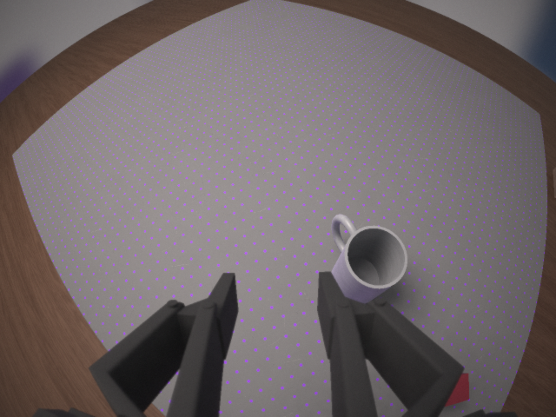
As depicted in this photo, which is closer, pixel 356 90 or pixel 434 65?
pixel 356 90

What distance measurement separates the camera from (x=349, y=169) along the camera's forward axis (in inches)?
16.11

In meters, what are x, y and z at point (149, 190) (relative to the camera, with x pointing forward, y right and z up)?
(0.398, -0.203, 0.028)

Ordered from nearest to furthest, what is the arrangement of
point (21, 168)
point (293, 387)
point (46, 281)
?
1. point (293, 387)
2. point (21, 168)
3. point (46, 281)

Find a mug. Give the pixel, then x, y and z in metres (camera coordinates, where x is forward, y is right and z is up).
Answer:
(367, 260), at (0.331, 0.114, -0.066)

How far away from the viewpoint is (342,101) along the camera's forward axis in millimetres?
497

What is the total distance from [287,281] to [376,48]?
2.193ft

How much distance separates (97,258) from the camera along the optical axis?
340 mm

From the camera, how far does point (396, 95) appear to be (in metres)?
0.513

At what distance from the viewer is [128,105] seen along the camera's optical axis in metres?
0.521

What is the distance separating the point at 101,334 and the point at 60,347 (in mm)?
1043

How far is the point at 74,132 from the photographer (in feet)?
1.612

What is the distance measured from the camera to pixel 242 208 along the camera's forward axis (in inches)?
14.87

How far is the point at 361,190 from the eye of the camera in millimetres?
389

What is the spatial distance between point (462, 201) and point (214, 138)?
17.12 inches

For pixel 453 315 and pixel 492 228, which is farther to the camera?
pixel 492 228

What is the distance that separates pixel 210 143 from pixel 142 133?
0.509 ft

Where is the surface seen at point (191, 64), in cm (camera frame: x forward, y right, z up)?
(59.2, -21.7, 36.0)
